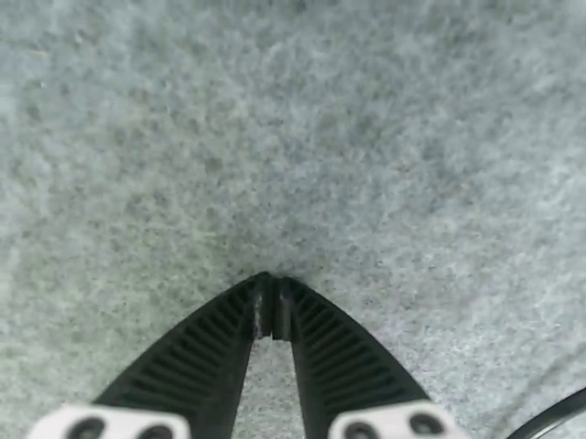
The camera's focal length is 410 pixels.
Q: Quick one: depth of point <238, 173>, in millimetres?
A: It's roughly 132 mm from the lens.
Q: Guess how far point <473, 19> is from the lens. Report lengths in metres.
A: 0.110 m.
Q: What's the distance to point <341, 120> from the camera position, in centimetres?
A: About 12.3 cm from the camera.
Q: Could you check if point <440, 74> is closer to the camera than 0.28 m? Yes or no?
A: Yes.
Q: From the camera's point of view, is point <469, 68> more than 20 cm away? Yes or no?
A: No.
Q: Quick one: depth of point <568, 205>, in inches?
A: It's roughly 5.3 in from the lens.
